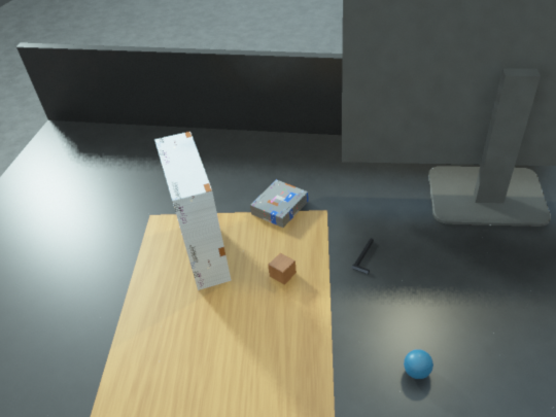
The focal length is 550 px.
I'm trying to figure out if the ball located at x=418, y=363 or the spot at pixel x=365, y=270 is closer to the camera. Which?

the ball located at x=418, y=363

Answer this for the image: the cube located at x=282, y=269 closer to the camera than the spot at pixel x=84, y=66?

yes

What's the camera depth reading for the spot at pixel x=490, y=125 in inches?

37.6in

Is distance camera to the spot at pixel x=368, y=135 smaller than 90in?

yes

